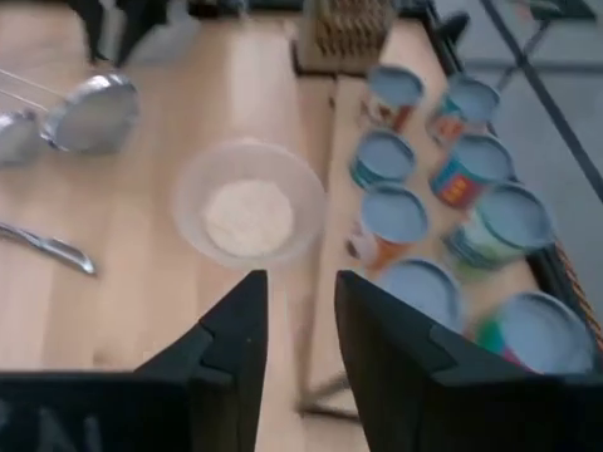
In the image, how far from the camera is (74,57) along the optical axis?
0.53 m

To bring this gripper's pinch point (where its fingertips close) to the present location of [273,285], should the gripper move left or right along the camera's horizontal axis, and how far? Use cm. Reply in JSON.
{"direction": "left", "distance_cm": 3.1}

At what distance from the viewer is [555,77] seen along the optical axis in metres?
2.36

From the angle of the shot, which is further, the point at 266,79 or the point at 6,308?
the point at 266,79

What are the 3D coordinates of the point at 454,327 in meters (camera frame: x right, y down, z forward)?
(0.109, 0.073, 0.304)

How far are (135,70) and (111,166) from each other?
0.17 meters

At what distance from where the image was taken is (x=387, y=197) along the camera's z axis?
38.8cm

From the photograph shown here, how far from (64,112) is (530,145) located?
2049 mm

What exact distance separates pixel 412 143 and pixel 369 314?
0.46 metres

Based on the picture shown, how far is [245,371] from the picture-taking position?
71 mm

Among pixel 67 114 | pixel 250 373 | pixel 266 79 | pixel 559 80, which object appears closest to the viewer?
pixel 250 373

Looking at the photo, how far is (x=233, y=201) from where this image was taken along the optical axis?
456 mm

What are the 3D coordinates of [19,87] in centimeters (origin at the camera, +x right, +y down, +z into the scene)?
(-36.1, -17.8, 48.8)

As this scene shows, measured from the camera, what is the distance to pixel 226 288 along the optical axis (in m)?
0.41

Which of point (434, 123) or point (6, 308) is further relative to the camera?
point (434, 123)

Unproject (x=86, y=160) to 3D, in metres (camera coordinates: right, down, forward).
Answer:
(-0.253, -0.077, 0.456)

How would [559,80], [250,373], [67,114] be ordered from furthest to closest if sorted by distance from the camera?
[559,80]
[67,114]
[250,373]

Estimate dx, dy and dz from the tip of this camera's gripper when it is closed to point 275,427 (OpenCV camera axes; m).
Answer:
(-0.024, 0.161, 0.252)

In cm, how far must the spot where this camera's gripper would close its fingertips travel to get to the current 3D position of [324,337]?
26.9

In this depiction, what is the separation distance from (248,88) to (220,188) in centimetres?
18.3

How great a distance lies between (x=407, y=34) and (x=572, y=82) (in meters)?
2.17

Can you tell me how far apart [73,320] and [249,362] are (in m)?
0.36

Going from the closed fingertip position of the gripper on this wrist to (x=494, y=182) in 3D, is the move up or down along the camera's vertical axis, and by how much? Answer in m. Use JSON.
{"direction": "up", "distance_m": 0.062}

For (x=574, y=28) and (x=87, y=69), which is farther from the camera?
(x=574, y=28)

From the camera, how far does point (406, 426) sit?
0.07 meters

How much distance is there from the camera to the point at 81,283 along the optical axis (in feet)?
1.27

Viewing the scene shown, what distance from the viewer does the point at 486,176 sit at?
1.390ft
